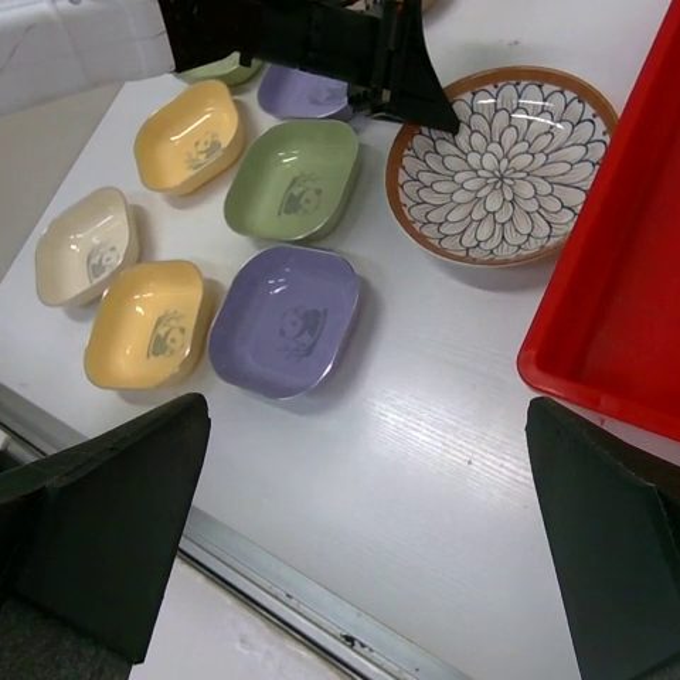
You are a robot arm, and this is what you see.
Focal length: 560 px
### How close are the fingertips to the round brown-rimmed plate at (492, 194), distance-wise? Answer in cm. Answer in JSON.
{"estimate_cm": 39.7}

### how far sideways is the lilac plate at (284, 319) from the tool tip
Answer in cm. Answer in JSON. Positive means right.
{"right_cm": -9.7}

